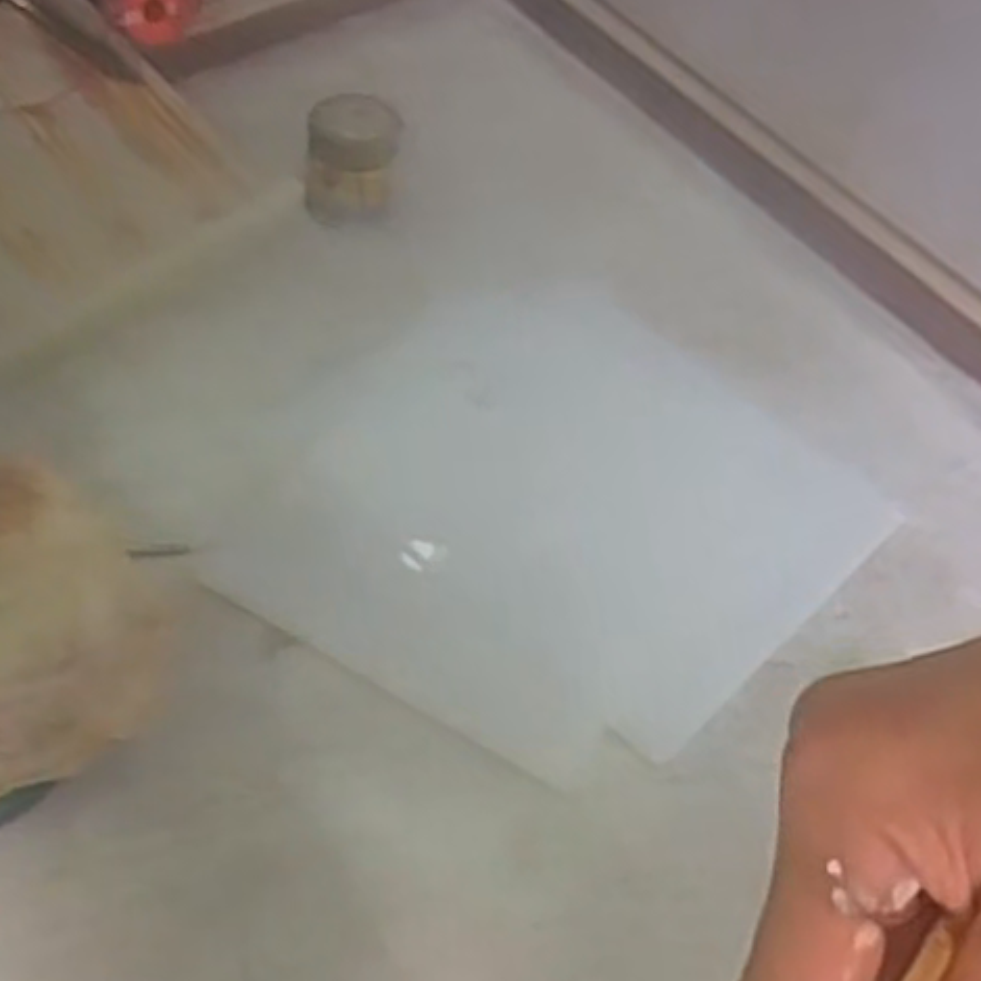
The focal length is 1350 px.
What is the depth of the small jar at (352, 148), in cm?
103.8
